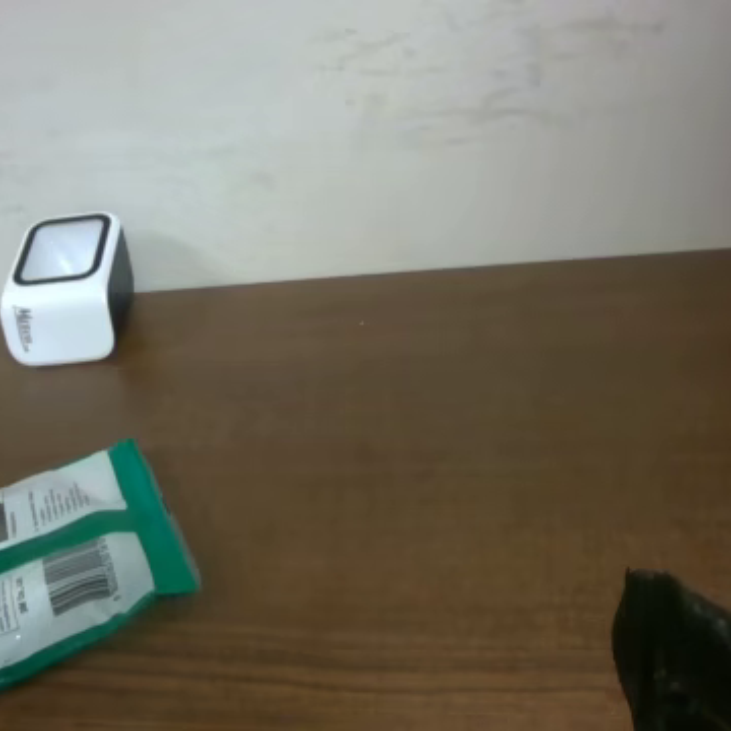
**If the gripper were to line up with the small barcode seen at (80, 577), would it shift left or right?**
left

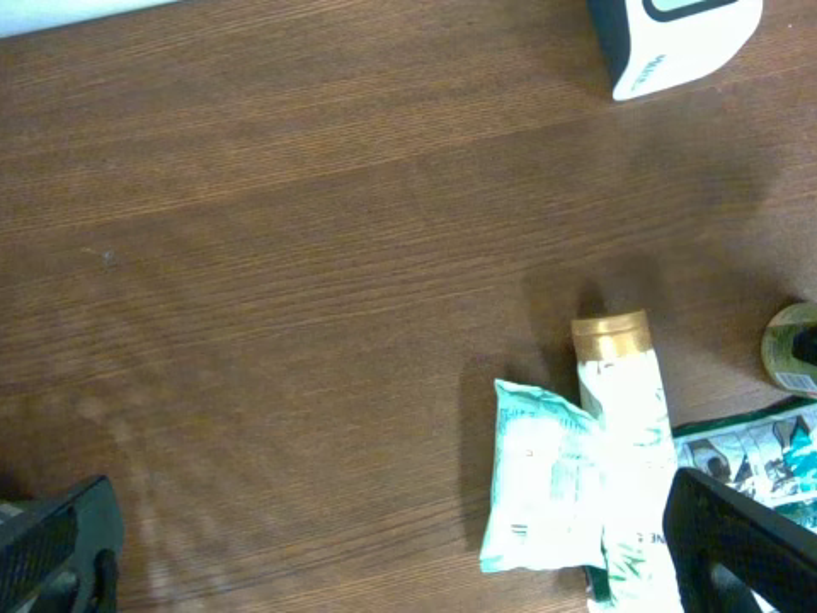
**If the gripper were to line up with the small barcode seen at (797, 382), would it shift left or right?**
right

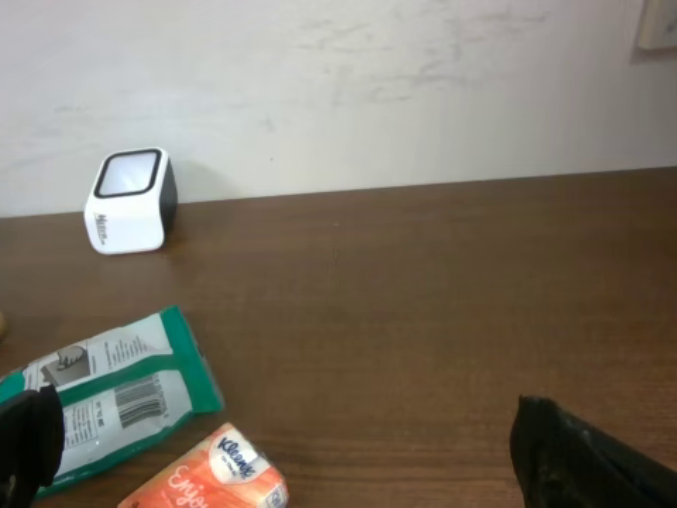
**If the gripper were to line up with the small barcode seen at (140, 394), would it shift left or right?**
left

